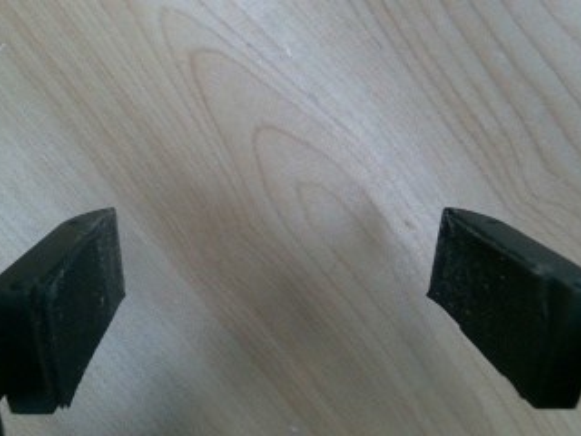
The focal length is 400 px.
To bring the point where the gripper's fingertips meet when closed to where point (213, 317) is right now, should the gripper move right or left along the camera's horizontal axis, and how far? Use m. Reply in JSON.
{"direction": "left", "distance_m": 0.023}

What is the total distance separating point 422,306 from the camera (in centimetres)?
12.8

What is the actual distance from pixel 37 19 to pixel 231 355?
0.389ft

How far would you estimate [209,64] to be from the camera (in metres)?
0.117

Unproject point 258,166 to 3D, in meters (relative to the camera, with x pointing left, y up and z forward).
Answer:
(0.010, 0.016, 0.120)

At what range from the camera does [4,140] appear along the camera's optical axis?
0.113 m

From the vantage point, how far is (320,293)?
0.125 meters

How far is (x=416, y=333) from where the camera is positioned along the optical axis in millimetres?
129

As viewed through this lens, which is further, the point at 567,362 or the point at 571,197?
the point at 571,197

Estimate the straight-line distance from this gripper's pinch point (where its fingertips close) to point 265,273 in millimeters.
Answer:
16

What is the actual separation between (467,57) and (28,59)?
0.133 meters

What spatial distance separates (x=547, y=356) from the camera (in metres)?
0.070

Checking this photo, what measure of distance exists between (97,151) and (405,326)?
11.0cm

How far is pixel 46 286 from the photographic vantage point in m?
0.061

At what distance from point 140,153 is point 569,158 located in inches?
5.19

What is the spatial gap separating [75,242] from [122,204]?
47 mm

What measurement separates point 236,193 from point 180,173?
0.060 feet

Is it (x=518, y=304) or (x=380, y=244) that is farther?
(x=380, y=244)

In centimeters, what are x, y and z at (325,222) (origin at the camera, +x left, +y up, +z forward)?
(-1.1, -0.1, 12.3)

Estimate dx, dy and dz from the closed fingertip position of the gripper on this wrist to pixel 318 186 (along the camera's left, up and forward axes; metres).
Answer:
(-0.010, 0.016, 0.009)

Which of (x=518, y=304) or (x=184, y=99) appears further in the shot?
(x=184, y=99)

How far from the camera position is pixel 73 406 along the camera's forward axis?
0.121 meters

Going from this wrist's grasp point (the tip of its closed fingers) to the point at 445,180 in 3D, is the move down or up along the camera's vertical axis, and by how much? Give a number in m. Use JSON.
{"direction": "up", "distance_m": 0.018}

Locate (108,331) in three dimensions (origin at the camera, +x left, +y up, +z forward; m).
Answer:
(0.058, -0.036, 0.120)

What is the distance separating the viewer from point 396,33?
0.121 m
